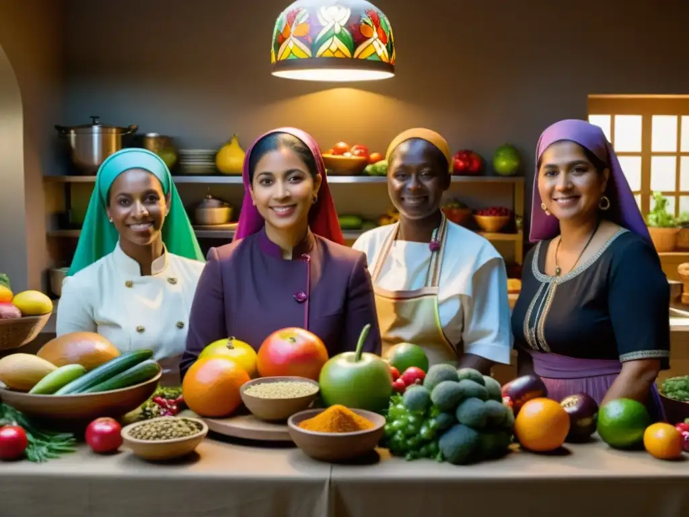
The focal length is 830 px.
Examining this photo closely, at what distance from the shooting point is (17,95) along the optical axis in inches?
205

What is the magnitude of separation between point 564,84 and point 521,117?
1.27ft

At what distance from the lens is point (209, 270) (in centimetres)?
231

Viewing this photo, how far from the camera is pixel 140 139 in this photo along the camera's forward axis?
19.0 feet

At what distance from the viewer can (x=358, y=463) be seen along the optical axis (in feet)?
5.52

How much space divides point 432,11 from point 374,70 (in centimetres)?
361

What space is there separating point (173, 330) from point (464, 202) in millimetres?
3754

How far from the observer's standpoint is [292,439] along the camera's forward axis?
173 cm

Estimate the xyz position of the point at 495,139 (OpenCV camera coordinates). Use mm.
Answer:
(1077, -847, 5949)

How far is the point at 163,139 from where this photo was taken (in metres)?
5.67

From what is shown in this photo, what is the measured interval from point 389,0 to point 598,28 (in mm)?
1492

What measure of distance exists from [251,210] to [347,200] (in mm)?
3654

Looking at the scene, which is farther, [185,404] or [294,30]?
[294,30]

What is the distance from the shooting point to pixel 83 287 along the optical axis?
8.38 feet

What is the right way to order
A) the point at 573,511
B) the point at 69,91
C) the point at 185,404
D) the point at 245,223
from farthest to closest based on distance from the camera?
the point at 69,91 > the point at 245,223 > the point at 185,404 > the point at 573,511

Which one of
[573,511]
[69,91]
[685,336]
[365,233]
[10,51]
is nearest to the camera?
[573,511]

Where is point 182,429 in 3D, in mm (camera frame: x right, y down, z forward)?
(-333, 349, 1709)

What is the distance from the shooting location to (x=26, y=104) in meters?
5.31

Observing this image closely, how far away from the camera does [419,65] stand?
5910 mm

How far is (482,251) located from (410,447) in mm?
1150

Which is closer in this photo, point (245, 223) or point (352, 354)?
point (352, 354)

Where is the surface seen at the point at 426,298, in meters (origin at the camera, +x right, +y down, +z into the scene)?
(0.26, 0.13, 2.68)

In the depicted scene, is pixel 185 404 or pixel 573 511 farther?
pixel 185 404
